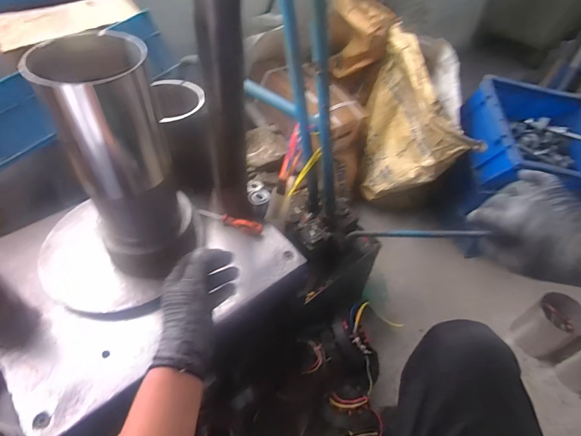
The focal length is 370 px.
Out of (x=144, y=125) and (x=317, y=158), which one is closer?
(x=144, y=125)

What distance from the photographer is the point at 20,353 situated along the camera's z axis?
0.54m

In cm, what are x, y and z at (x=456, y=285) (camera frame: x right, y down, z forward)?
(53.8, 21.6, 118.7)

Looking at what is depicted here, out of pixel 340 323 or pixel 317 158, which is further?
pixel 340 323

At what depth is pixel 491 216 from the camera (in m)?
0.43

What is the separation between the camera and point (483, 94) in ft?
3.47

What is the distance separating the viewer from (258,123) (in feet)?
4.03

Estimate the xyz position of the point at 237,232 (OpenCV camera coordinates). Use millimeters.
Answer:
(-100, 28, 703)

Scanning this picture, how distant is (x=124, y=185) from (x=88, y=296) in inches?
8.53

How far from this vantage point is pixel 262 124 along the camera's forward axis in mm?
1230

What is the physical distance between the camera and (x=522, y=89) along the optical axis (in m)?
1.18

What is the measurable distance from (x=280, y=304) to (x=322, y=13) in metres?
0.62

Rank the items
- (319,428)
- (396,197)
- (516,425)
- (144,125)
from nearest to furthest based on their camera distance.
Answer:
1. (144,125)
2. (516,425)
3. (319,428)
4. (396,197)

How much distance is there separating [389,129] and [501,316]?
26.60 inches

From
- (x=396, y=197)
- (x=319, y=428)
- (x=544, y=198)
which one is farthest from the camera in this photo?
(x=396, y=197)

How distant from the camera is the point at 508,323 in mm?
1099

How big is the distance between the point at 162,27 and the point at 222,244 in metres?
0.49

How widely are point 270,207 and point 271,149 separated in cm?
21.9

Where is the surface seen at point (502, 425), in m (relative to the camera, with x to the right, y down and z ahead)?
(0.303, 0.297, 0.528)

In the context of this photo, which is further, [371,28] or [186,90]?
[371,28]

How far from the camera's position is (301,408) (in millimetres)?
837

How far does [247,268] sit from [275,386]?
1.143ft

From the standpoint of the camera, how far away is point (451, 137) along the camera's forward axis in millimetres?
941
